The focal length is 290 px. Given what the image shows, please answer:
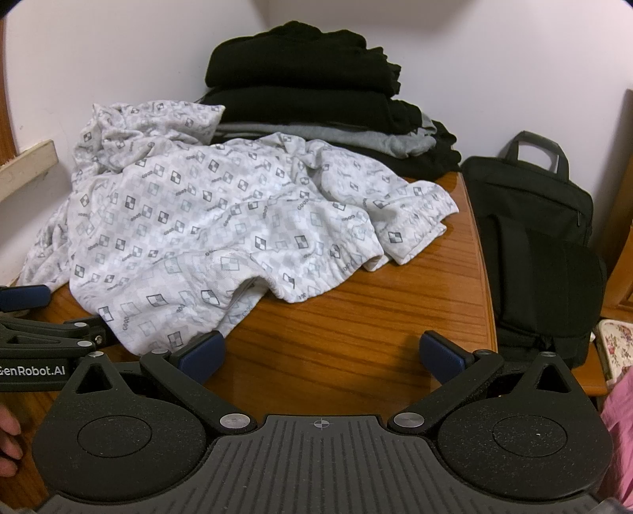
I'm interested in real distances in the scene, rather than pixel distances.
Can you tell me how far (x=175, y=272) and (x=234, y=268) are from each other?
30 millimetres

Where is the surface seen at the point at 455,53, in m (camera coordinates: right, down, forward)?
(0.229, -0.363, 0.371)

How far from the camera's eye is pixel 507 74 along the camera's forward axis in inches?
13.84

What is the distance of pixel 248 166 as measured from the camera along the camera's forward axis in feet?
0.809

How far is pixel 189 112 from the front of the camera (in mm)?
242

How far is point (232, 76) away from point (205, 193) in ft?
0.678

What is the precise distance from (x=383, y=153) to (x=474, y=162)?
8.40 inches

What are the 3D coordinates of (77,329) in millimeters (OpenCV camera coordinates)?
(-104, 28, 91)

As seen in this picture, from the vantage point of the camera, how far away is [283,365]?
0.141 m

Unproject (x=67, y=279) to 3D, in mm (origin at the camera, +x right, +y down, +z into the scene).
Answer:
(-210, 12, 177)

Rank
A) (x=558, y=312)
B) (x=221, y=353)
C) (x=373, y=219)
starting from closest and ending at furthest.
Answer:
(x=221, y=353)
(x=373, y=219)
(x=558, y=312)

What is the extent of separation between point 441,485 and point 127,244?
24.1 cm

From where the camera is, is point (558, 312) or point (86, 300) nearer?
point (86, 300)

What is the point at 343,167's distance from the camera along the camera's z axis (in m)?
0.239

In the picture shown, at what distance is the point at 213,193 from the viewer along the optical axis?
0.749ft

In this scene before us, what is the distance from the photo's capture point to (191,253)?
13.4 cm

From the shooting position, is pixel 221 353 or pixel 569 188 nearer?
pixel 221 353

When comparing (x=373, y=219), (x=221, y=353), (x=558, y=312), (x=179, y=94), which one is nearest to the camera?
(x=221, y=353)

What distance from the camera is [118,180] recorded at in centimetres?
19.2

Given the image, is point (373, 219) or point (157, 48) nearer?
point (373, 219)

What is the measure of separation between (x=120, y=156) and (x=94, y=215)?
0.200 feet

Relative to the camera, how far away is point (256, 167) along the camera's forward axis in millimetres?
251

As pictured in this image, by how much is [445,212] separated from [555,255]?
0.848 ft
